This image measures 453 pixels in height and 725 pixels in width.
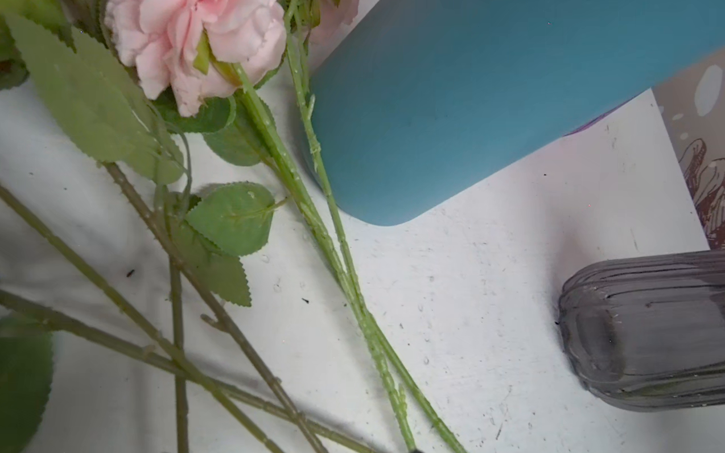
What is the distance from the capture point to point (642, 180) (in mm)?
532

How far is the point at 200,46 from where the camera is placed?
0.476 feet

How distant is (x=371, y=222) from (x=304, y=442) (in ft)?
0.380

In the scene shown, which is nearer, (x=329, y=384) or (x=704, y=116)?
(x=329, y=384)

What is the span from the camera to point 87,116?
117 millimetres

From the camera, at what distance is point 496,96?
5.96 inches

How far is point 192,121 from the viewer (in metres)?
0.178

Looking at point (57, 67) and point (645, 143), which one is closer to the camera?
point (57, 67)

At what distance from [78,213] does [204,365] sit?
0.255 ft

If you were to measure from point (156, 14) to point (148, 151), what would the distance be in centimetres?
4.5

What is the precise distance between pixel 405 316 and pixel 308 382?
7.5cm

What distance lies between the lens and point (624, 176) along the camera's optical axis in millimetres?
504

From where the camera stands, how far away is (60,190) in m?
0.134

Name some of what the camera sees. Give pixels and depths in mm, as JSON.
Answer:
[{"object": "blue ceramic vase", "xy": [513, 52], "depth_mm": 141}]

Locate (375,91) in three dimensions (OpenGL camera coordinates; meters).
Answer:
(0.004, 0.054, -0.173)

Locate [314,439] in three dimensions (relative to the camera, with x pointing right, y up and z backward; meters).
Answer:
(-0.022, -0.089, -0.166)

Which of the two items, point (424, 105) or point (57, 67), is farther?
point (424, 105)

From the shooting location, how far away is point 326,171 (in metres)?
0.203
